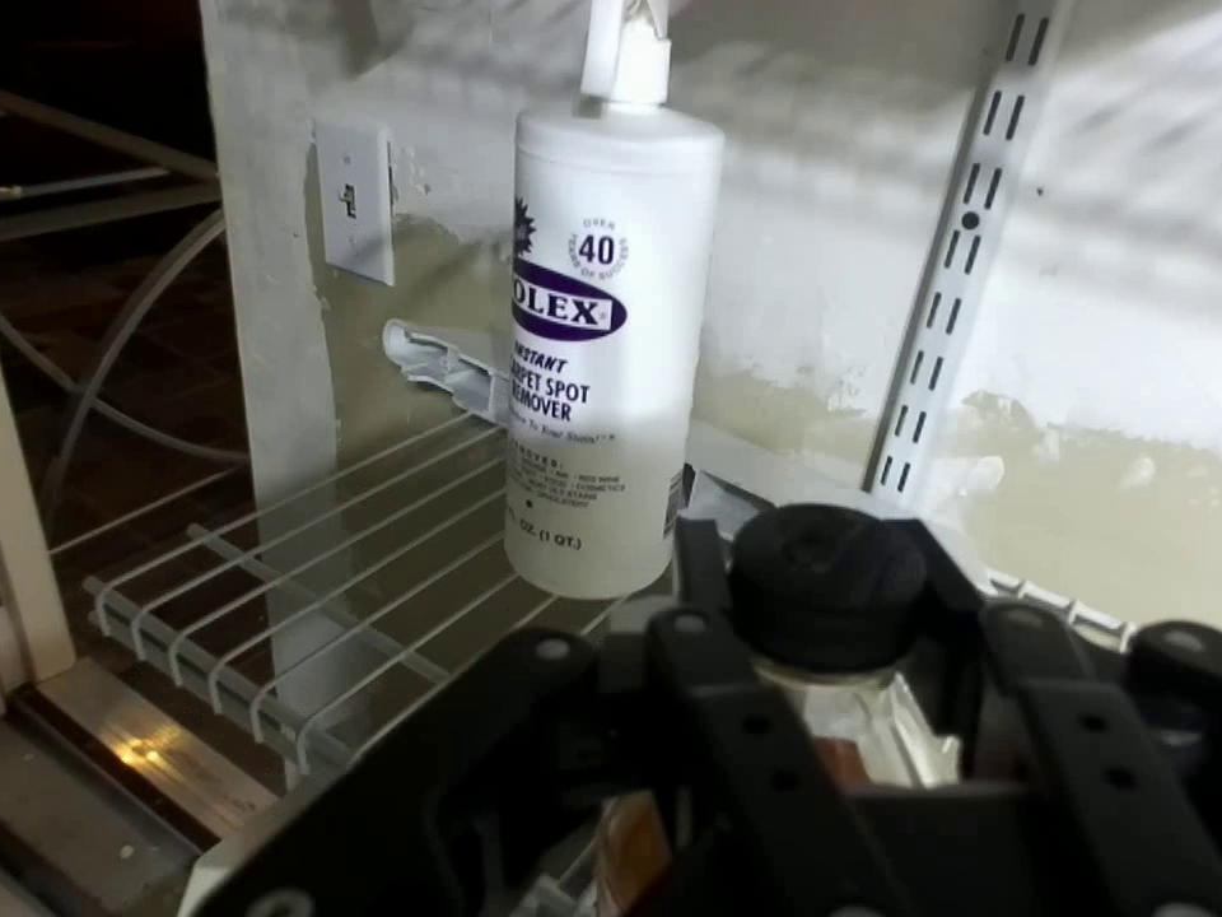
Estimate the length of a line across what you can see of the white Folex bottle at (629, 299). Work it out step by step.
Actual size ≈ 7.5 cm
Opposite edges: (512, 295), (703, 303)
Size in pixels = √((703 - 512)² + (303 - 295)²) = 191 px
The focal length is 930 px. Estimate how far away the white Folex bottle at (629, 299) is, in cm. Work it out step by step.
Depth = focal length · actual size / size in pixels = 930 · 7.5 / 191 = 36.5 cm
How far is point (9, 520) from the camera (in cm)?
158.7
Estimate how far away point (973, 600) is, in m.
0.14
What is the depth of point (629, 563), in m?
0.42
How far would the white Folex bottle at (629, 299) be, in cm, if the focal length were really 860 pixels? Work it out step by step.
Depth = focal length · actual size / size in pixels = 860 · 7.5 / 191 = 33.8 cm
